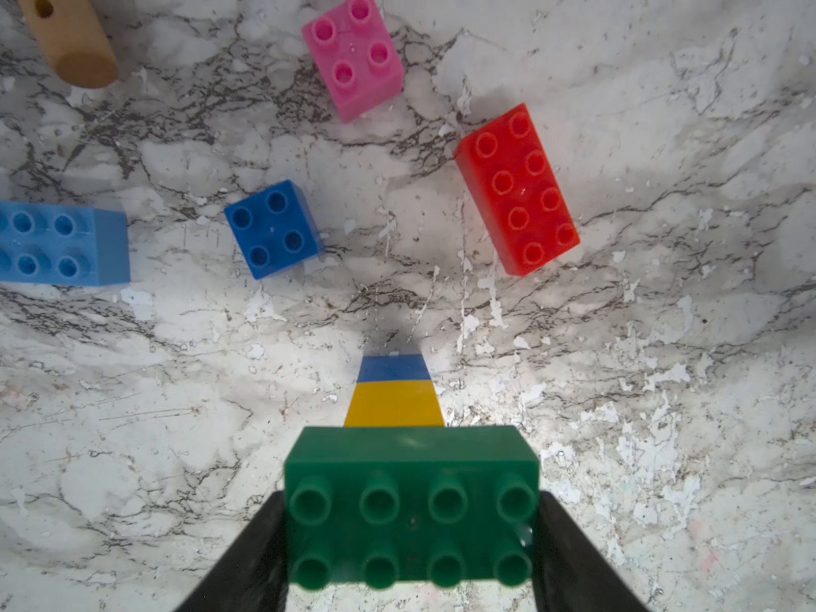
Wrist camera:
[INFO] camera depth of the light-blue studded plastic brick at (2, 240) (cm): 14.5
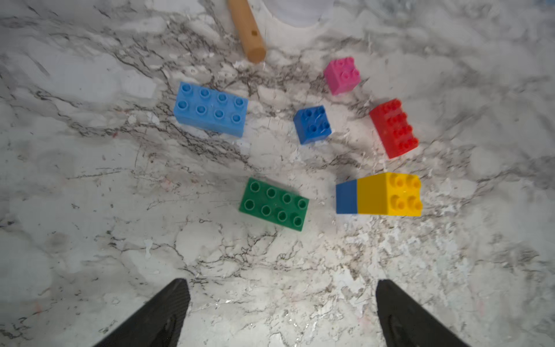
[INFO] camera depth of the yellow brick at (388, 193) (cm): 15.3
